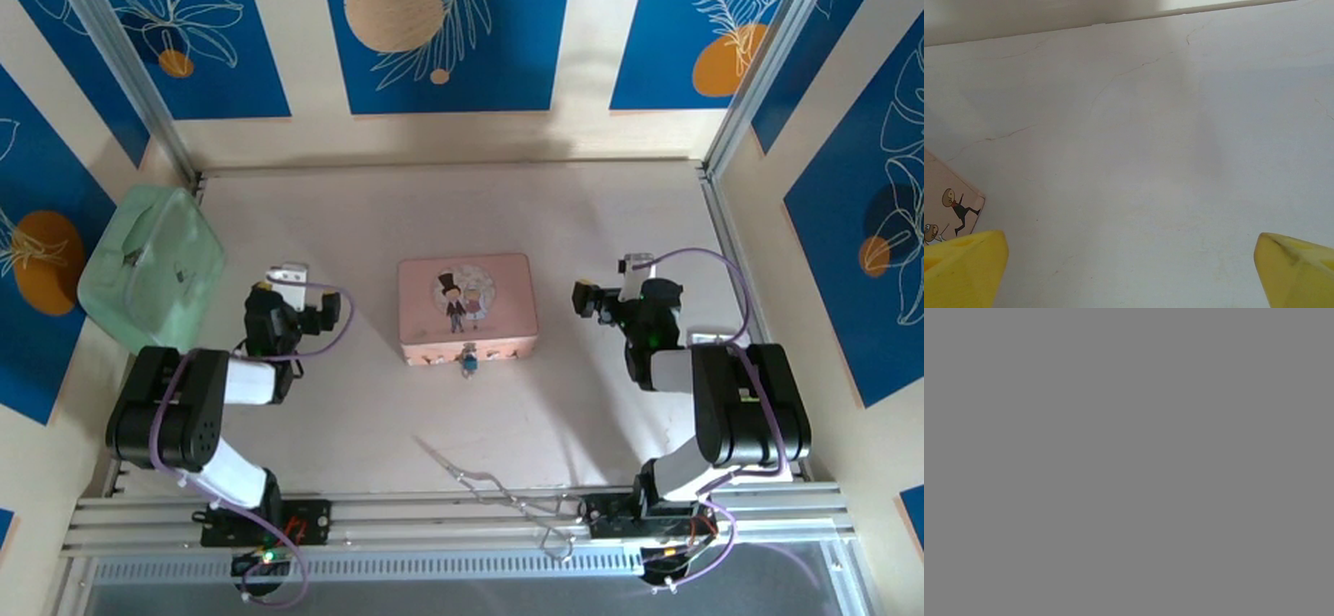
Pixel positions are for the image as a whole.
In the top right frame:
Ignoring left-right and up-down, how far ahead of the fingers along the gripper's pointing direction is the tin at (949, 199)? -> 2.9 inches
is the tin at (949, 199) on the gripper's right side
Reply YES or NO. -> NO
